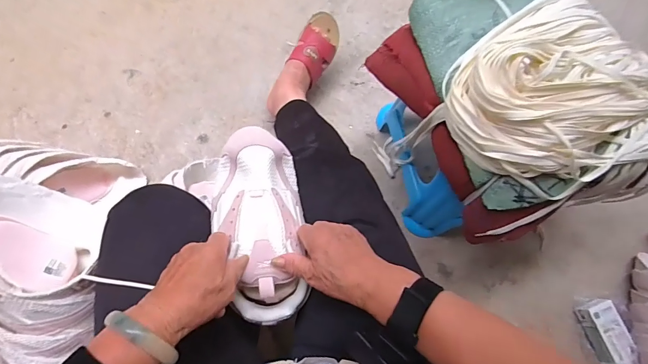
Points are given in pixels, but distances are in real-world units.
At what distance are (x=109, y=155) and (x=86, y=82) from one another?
0.624 ft

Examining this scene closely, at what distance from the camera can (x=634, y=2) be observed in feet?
3.022

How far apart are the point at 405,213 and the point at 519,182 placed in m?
0.321

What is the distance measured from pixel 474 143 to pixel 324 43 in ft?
1.375

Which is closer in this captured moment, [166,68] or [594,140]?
[594,140]

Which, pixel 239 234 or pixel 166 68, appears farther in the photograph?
pixel 166 68

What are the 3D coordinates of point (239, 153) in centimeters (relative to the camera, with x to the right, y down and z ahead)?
(-10.0, -3.3, 43.5)

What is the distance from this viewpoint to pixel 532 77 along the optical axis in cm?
45.3

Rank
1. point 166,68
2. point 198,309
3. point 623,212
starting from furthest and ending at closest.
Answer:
point 166,68, point 623,212, point 198,309

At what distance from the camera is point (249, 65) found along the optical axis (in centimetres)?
86.7

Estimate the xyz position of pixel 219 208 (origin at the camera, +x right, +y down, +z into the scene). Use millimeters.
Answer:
(-126, 32, 438)

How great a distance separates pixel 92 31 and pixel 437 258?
3.093 ft

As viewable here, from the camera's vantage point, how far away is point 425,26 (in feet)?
1.725

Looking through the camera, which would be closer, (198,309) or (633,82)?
(198,309)

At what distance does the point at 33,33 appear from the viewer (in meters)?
0.871

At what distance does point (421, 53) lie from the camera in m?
0.531

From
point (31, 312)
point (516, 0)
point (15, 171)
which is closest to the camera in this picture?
point (31, 312)

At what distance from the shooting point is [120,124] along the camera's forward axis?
0.821 meters

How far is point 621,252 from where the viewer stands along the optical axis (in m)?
0.759

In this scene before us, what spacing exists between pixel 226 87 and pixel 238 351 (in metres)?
0.615

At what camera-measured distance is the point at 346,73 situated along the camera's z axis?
0.871m

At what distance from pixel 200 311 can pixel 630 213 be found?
84.0 cm

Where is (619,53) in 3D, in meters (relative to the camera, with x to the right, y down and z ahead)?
(0.384, -0.167, 0.474)
